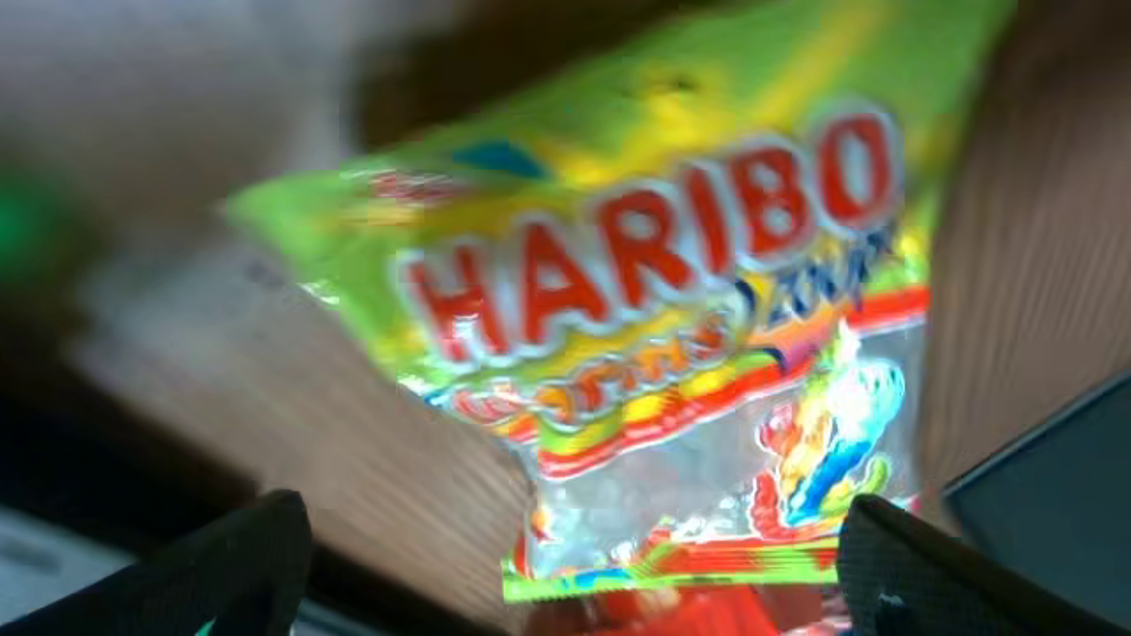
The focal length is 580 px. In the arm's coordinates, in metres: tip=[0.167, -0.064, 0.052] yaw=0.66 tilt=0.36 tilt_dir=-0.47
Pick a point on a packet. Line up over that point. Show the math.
Packet: at (622, 265)
Where the gripper would land: (543, 385)
Error right in the image ≈ 0.017 m
Error up in the image ≈ 0.021 m
Image right, in the arm's axes = (cos(yaw), sin(yaw)) = (cos(0.66), sin(0.66)) = (0.790, 0.613)
Image up, in the arm's axes = (-sin(yaw), cos(yaw)) = (-0.613, 0.790)
Move = error right × image right + error up × image up = 0.017 × (0.790, 0.613) + 0.021 × (-0.613, 0.790) = (0.001, 0.027) m
Target = tip + move = (0.167, -0.064) + (0.001, 0.027) = (0.168, -0.037) m
Length of the move = √(0.001² + 0.027²) = 0.027 m
Lined up to begin with (within 0.02 m)? 0.027 ≥ 0.02, so no
